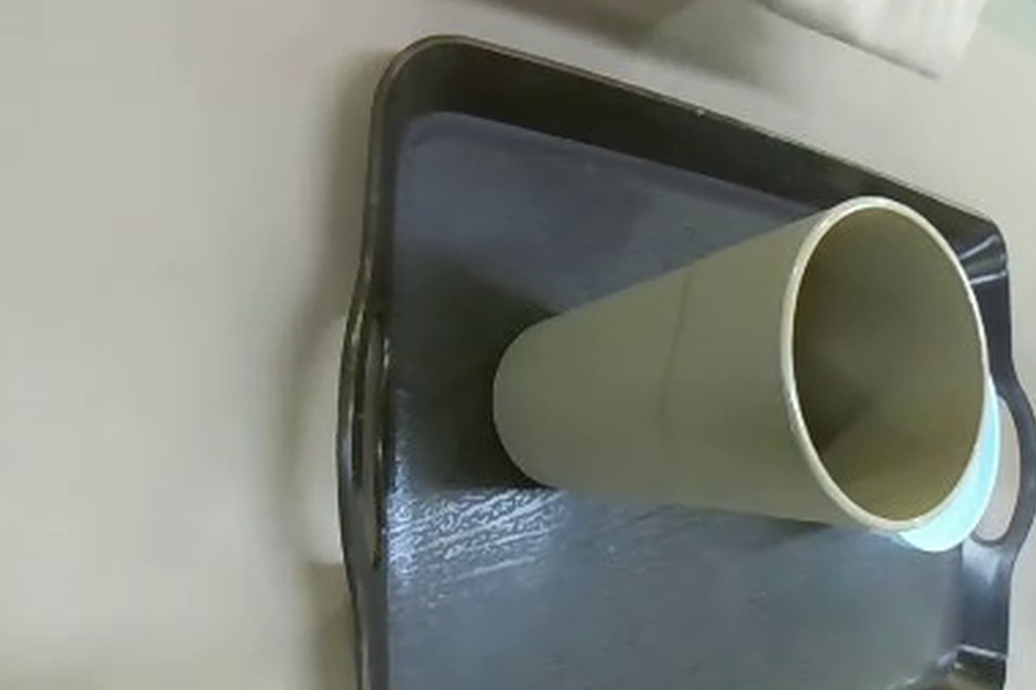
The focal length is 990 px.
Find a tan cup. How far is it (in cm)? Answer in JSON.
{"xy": [857, 375], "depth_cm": 30.5}
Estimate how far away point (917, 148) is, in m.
0.530
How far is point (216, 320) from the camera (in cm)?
29.7
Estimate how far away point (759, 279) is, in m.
0.233
